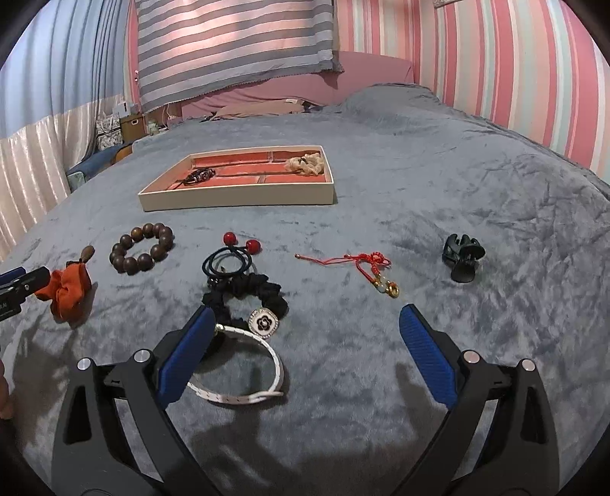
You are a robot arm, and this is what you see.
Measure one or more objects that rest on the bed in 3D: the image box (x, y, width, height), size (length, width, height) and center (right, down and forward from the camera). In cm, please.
red string bracelet: [295, 252, 104, 46]; [10.6, 4.3, 1.9]; [4.8, 1.2, 23.0] cm

